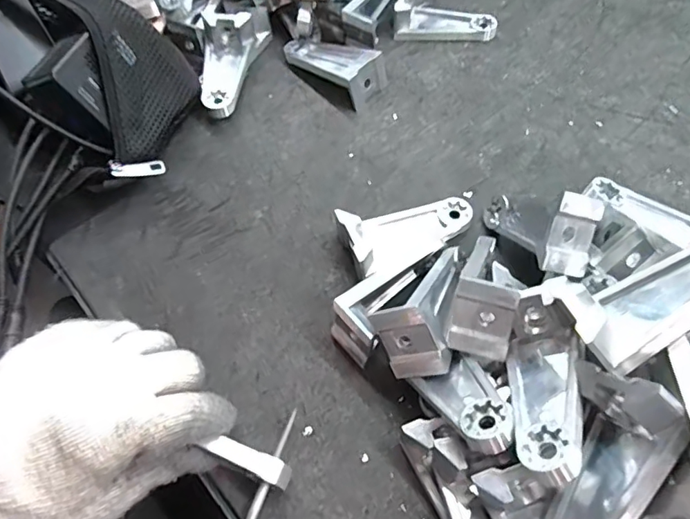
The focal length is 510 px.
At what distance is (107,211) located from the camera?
1.278ft

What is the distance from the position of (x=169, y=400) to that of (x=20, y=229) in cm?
19.0

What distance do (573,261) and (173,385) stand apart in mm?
223

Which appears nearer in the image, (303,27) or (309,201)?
(309,201)

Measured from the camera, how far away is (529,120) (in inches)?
16.50

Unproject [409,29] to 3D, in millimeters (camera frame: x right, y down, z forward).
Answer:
(61, -218, 477)

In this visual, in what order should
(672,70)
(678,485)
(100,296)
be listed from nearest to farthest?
(678,485) < (100,296) < (672,70)

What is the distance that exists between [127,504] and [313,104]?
0.321m

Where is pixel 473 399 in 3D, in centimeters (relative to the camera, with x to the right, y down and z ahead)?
(6.5, 7.0, 25.7)

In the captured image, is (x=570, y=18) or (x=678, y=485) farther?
(x=570, y=18)

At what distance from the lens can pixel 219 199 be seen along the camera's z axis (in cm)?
39.3

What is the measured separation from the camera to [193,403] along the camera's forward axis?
10.06 inches

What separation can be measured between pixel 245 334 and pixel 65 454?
12.6 cm

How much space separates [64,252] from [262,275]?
0.146 meters

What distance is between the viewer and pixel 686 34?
466 mm

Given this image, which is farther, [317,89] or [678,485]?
[317,89]

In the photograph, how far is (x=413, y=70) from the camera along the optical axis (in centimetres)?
45.9

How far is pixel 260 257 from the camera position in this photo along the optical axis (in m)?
0.366

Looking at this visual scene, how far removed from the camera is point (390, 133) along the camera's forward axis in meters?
0.419

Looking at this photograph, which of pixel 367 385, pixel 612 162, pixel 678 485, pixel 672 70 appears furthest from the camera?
pixel 672 70

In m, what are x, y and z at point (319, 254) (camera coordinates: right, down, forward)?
(-0.018, -0.004, 0.364)

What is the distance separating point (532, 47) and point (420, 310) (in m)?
0.328

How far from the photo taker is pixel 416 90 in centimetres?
44.4
